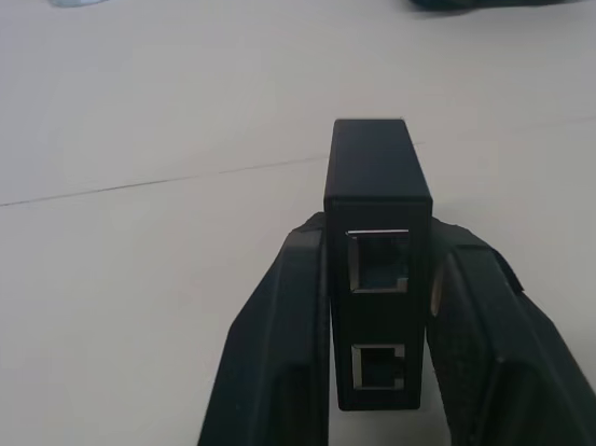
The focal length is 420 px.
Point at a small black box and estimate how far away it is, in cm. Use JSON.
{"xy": [378, 203], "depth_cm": 7.6}
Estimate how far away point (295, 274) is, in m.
0.069
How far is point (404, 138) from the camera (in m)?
0.104
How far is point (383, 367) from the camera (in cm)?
8.7
